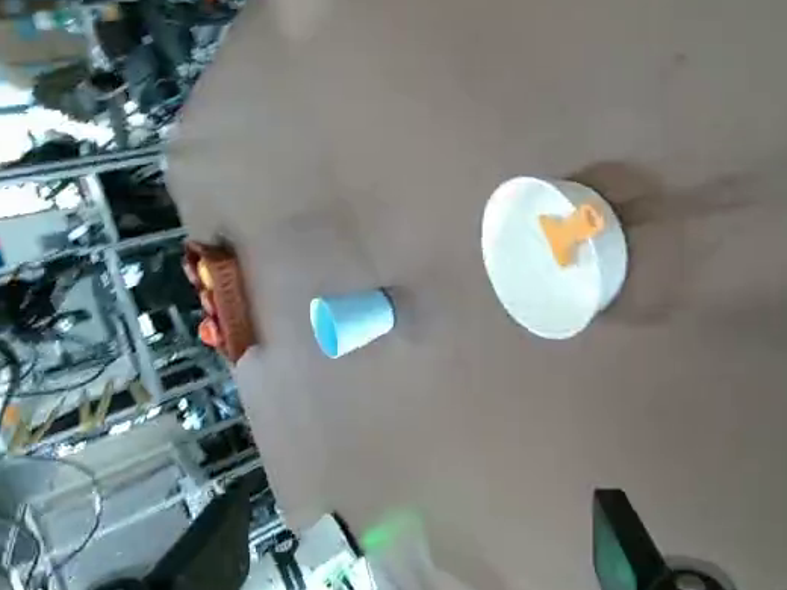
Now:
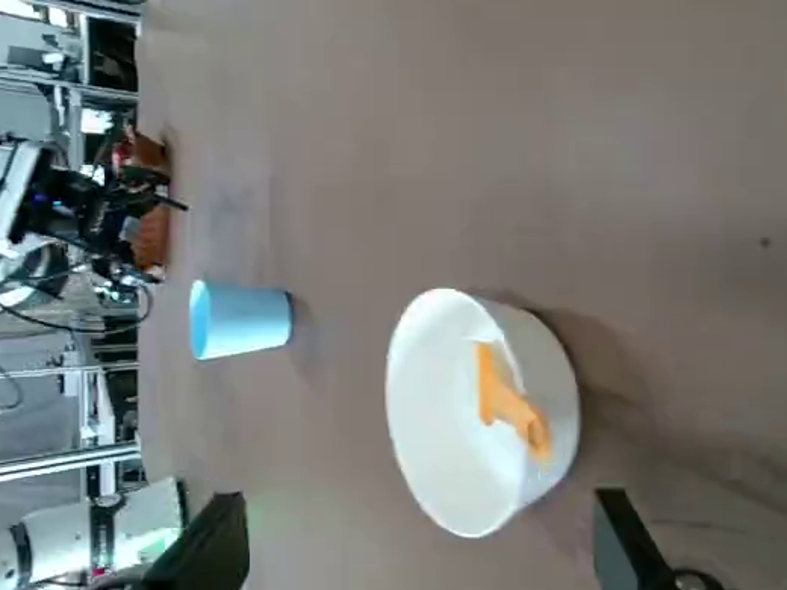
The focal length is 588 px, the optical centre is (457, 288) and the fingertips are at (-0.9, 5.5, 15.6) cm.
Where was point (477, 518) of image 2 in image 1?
[574, 318]
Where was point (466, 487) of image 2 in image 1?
[559, 307]
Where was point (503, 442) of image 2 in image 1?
[579, 277]
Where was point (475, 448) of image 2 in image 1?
[560, 286]
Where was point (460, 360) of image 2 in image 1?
[531, 234]
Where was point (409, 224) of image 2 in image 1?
[461, 173]
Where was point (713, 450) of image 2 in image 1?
[705, 193]
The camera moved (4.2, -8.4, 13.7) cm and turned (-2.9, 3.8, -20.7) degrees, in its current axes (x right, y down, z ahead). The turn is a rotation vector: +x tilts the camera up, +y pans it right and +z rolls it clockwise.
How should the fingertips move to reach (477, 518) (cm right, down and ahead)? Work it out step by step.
Match in image 1: (574, 318)
Lens distortion: small
Without the rotation = (574, 318) rotated by (2.9, -3.8, 20.7) degrees = (522, 321)
Shift in y = 321 - 518 = -197 px
Pixels from centre = 321 - 288 = 33 px
Depth = (focal length × move down - pixels from centre × move ahead) / shift = (588 × (-8.4) - 33 × 13.7) / (-197) = (-4939.2 - 452.1) / (-197) = -5391.3 / (-197) = 27.4 cm
Right of the camera = (x - centre x) × depth / focal length = (477 - 457) × 27.4 / 588 = 0.9 cm
Down from the camera = (y - centre y) × depth / focal length = (518 - 288) × 27.4 / 588 = 10.7 cm
Offset = (right, down, depth) - fingertips = (0.9, 10.7, 27.4) - (-0.9, 5.5, 15.6) = (1.8, 5.2, 11.8) cm
Between the fingers? no
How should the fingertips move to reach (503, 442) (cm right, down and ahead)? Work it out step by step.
Match in image 1: (579, 277)
Lens distortion: small
Without the rotation = (579, 277) rotated by (2.9, -3.8, 20.7) degrees = (541, 285)
Shift in y = 285 - 442 = -157 px
Pixels from centre = 285 - 288 = -3 px
Depth = (focal length × move down - pixels from centre × move ahead) / shift = (588 × (-8.4) - (-3) × 13.7) / (-157) = (-4939.2 - (-41.1)) / (-157) = -4898.1 / (-157) = 31.2 cm
Right of the camera = (x - centre x) × depth / focal length = (503 - 457) × 31.2 / 588 = 2.4 cm
Down from the camera = (y - centre y) × depth / focal length = (442 - 288) × 31.2 / 588 = 8.2 cm
Offset = (right, down, depth) - fingertips = (2.4, 8.2, 31.2) - (-0.9, 5.5, 15.6) = (3.3, 2.7, 15.6) cm
Between the fingers? no
